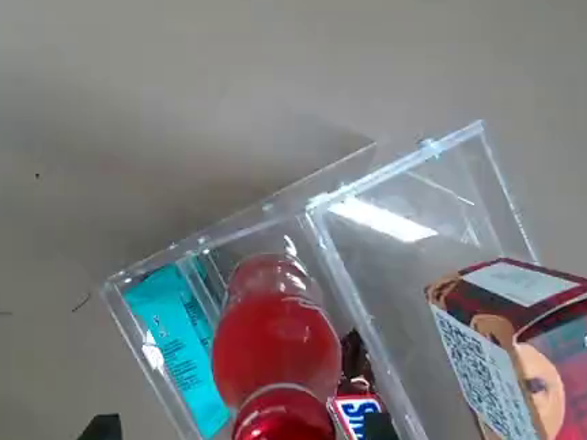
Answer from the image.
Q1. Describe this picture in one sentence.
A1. A clear plastic container with compartments holds a bottle of red liquid, a teal packet, a dark-wrapped snack bar and a box with cookies pictured on it.

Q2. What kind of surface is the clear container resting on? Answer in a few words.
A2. A plain, greyish-beige surface

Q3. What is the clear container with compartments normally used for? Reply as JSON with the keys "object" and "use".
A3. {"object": "clear container with compartments", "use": "holding and sorting items"}

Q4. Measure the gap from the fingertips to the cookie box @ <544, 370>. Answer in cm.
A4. 9.2 cm.

